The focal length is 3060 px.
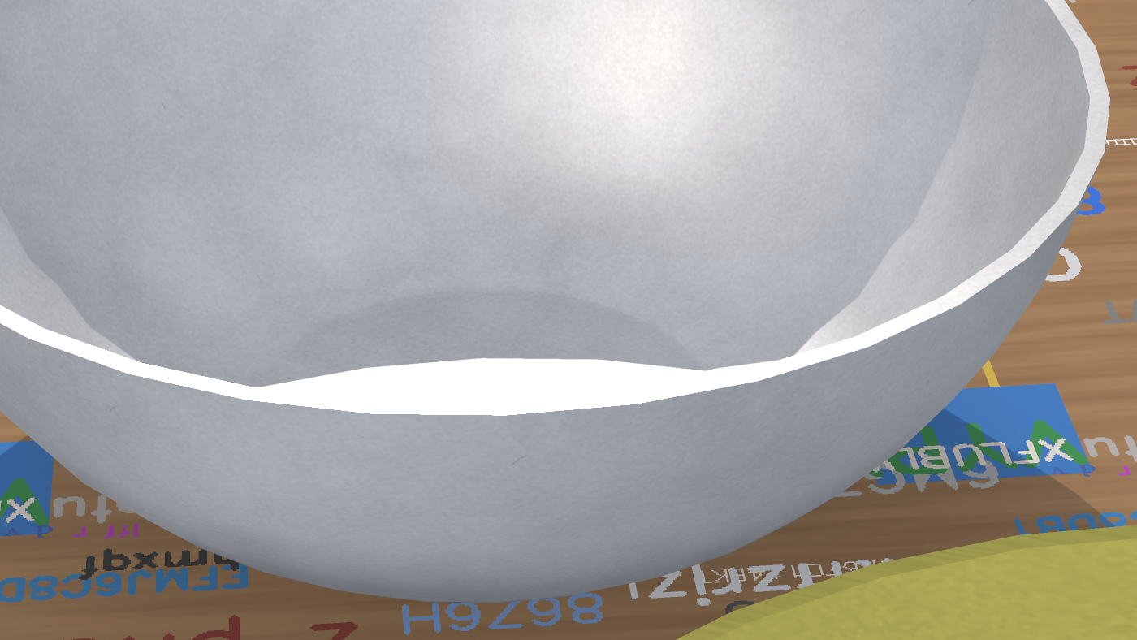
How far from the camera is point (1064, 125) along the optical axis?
0.473m

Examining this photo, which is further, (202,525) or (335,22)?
(335,22)

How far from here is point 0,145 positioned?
0.507 meters

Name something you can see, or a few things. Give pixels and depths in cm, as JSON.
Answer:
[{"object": "bowl", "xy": [516, 265], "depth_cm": 54.3}]

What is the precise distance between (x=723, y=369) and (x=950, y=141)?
5.4cm

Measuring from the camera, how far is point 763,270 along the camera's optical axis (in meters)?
0.529

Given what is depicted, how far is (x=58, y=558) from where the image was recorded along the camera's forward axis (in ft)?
1.568

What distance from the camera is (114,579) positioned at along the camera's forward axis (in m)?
0.473

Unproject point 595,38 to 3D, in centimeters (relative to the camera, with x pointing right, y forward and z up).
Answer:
(0.5, 55.4, 5.1)

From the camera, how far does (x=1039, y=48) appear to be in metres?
0.490

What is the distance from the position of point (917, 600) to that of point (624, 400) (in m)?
0.047

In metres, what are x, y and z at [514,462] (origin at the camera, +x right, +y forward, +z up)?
(-0.007, 0.396, -0.018)

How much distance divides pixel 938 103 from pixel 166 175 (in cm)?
13.4

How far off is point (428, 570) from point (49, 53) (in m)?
0.144

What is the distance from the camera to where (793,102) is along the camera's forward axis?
0.538 meters

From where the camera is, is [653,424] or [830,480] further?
[830,480]

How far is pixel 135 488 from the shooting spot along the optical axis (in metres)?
0.424

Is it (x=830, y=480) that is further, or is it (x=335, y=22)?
(x=335, y=22)
